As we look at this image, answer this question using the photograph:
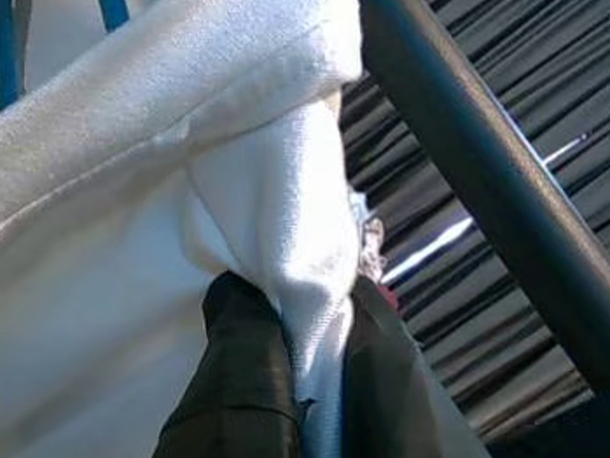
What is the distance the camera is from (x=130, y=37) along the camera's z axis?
9.3 centimetres

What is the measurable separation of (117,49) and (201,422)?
0.052 metres

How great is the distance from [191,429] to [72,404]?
5.5 centimetres

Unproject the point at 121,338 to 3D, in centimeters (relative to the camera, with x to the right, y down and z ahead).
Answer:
(-3.0, 1.8, 11.3)

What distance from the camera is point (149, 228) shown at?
0.355 feet

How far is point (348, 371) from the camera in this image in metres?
0.079

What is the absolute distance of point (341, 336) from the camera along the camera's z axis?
3.26 inches

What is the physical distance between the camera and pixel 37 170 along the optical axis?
0.327ft

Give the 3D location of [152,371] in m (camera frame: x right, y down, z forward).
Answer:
(-0.025, 0.023, 0.112)

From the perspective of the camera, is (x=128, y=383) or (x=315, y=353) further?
(x=128, y=383)

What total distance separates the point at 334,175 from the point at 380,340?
0.85 inches

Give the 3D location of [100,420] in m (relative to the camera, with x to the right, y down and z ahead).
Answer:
(-0.034, 0.032, 0.114)

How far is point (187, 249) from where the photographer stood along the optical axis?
0.337 ft

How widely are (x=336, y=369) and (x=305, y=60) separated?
0.126 ft

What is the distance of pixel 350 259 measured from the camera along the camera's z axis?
87 mm

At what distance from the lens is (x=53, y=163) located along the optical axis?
0.100 meters

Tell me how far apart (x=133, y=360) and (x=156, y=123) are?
0.040m

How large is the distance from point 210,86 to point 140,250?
0.099ft

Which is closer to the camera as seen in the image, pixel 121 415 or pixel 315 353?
pixel 315 353

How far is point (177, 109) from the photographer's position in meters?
0.096
